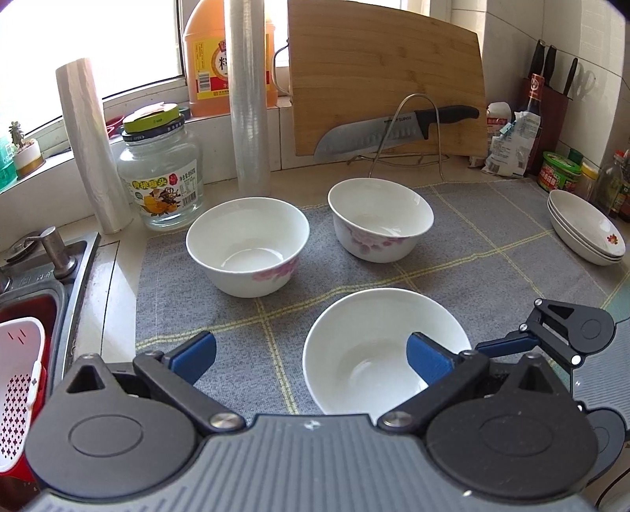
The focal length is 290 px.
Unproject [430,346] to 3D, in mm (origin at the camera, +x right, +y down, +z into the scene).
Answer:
(50, 35, 113)

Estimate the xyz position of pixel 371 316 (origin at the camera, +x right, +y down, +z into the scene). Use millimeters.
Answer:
(44, 38, 213)

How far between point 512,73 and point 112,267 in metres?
0.89

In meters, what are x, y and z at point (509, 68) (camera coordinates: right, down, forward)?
(0.473, -0.471, 0.460)

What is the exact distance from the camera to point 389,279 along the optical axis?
0.29 metres

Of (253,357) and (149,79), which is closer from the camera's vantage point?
(253,357)

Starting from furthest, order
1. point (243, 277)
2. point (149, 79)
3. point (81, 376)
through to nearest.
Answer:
point (149, 79) → point (243, 277) → point (81, 376)

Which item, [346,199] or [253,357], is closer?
[253,357]

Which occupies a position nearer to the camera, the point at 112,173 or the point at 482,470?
the point at 482,470

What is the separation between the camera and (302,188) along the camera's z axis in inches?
16.96

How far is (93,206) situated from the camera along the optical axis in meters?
0.32

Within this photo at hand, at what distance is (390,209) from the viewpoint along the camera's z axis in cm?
33.7

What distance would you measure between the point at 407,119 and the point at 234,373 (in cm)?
40.7

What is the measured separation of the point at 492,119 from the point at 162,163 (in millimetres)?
637

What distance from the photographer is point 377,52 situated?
350 mm

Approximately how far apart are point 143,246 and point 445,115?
483mm

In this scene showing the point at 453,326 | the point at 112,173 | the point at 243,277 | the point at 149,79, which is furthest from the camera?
the point at 149,79

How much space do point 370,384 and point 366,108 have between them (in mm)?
364

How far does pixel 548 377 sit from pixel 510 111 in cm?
66.6

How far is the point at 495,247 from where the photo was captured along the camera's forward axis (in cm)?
33.8

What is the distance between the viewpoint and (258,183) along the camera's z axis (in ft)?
1.30

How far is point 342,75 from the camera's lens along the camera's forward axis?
354 mm

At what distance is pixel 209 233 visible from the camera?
279 millimetres
